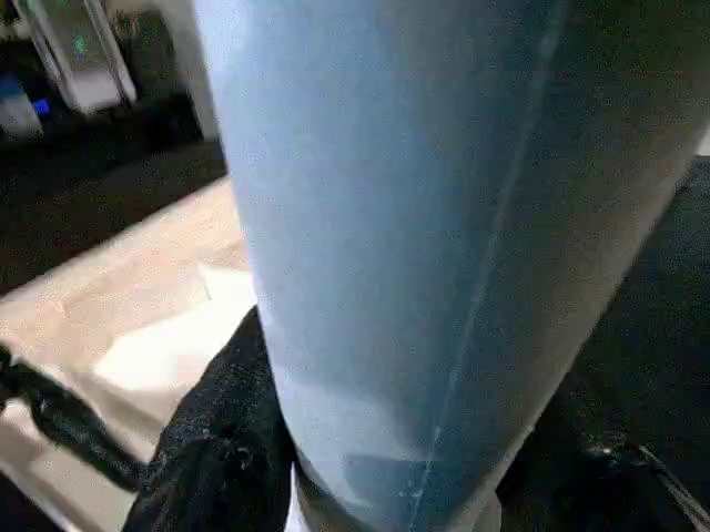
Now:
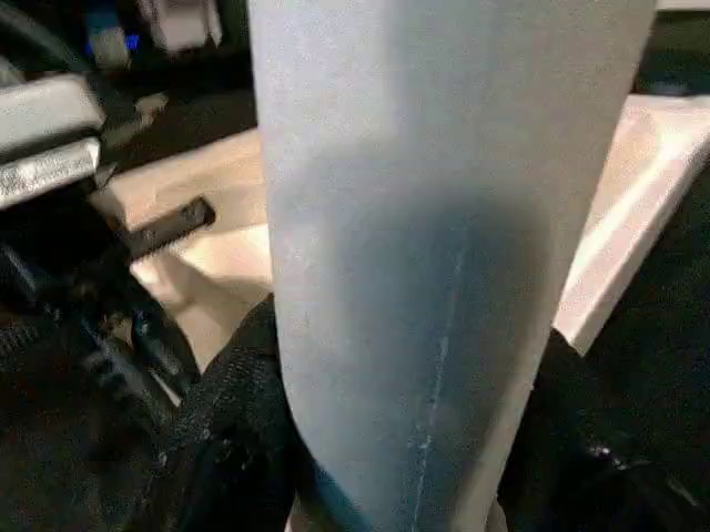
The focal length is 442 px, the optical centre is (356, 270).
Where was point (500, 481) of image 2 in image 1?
on the gripper
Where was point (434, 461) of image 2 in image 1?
on the gripper
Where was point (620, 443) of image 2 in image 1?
on the gripper
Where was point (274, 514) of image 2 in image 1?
on the gripper
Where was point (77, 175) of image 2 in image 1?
out of view
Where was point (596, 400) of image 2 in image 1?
on the gripper
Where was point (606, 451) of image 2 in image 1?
on the gripper
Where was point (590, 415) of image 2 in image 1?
on the gripper
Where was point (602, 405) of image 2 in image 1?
on the gripper
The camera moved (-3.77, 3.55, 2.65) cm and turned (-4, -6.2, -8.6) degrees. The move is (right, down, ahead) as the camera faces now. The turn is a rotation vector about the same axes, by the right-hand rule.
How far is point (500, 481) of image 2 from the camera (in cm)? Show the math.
Same point in image 1: it moves with the camera, so can't triangulate
Estimated depth: about 8.0 cm
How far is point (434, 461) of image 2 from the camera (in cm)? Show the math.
Same point in image 1: it moves with the camera, so can't triangulate
Estimated depth: about 6.4 cm
